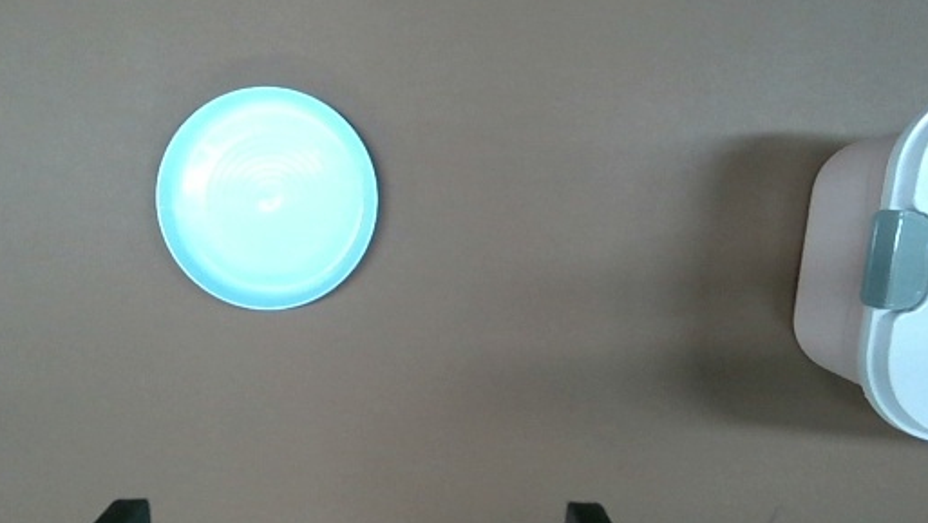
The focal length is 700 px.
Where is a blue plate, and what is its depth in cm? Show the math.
Position in the image: (265, 189)
Opposite edges: (156, 198), (377, 198)
Apparent size = 377 - 156 = 221 px
Real size ≈ 18.7 cm
Distance from the camera = focal length × real size / apparent size = 700 × 18.7 / 221 = 59.2 cm
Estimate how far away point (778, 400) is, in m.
0.619
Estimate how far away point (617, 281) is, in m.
0.610
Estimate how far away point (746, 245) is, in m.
0.606
